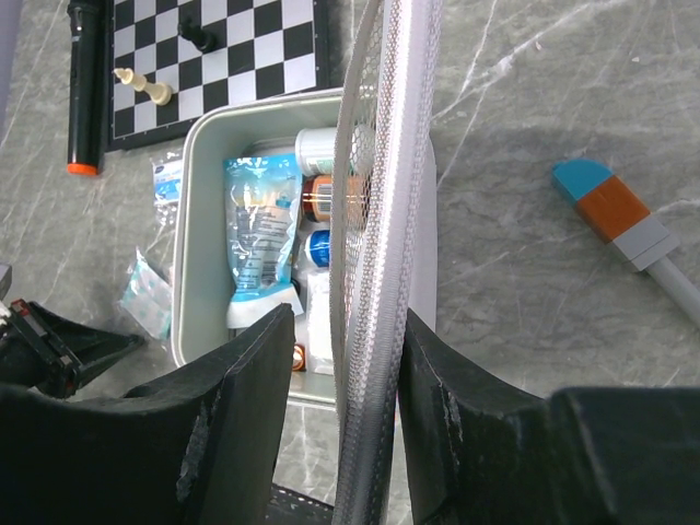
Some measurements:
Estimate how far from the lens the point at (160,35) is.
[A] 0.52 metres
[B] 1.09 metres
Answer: A
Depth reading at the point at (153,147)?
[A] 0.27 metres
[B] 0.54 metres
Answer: B
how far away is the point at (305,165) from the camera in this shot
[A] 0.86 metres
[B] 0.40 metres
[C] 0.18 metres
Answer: B
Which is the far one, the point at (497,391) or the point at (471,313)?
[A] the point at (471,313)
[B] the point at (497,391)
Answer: A
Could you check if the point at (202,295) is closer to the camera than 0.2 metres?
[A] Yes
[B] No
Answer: B
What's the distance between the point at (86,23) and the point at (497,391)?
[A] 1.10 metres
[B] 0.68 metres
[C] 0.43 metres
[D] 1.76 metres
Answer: B
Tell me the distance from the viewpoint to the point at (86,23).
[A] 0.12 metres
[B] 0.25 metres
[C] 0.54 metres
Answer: C
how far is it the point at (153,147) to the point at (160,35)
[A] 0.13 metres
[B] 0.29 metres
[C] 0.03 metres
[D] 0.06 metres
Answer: A
